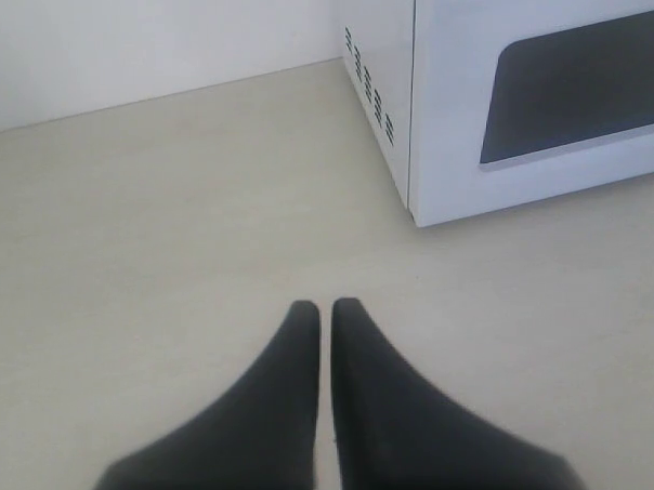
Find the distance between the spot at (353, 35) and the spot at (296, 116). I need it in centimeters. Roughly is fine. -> 12 centimeters
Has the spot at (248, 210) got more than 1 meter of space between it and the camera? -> no
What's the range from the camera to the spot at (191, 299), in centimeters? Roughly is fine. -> 48 centimeters
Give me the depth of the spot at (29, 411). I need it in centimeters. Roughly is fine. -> 43 centimeters
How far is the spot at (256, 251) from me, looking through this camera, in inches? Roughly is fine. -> 20 inches
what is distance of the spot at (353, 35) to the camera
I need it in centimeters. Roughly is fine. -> 55 centimeters
